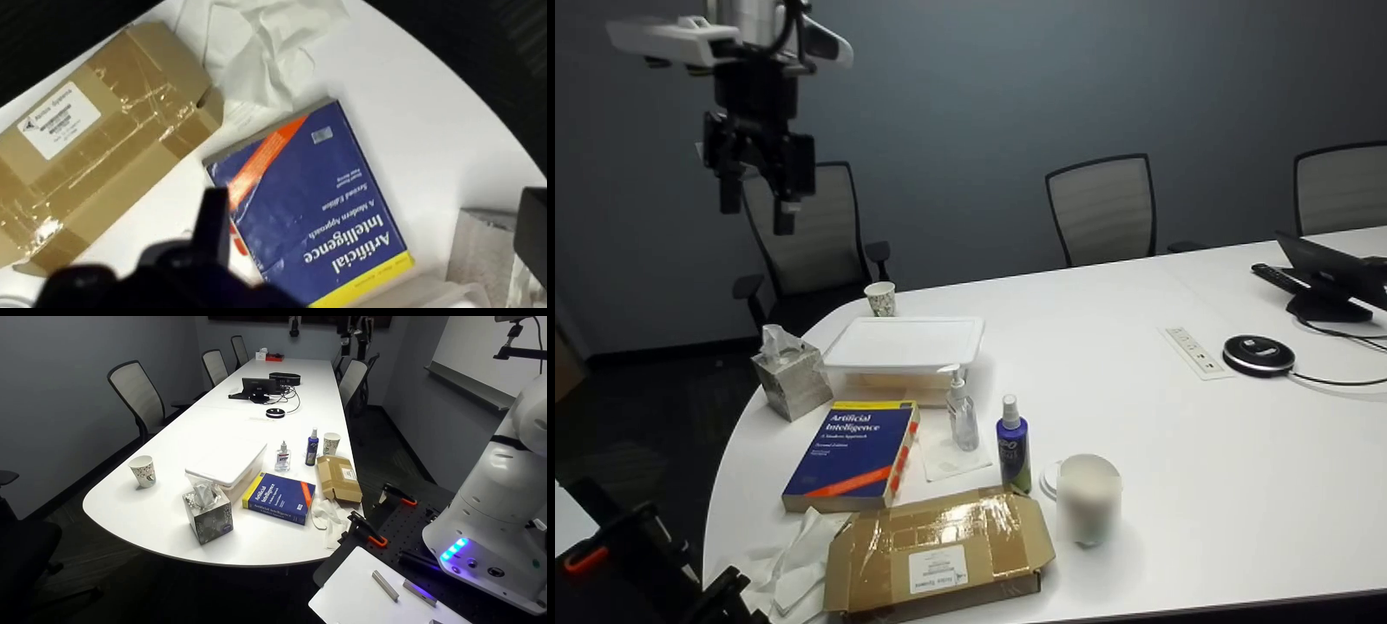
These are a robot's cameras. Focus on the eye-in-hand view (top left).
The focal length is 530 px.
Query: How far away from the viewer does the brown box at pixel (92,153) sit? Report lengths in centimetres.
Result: 57.2 centimetres
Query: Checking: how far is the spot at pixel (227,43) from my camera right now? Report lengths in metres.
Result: 0.640 metres
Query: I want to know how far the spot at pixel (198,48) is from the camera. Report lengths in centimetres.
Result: 63.3 centimetres
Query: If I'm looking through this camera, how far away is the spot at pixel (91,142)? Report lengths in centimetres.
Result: 57.2 centimetres
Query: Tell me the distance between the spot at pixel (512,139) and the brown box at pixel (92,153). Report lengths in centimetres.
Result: 55.1 centimetres
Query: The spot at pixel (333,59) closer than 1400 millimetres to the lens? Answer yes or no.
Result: Yes
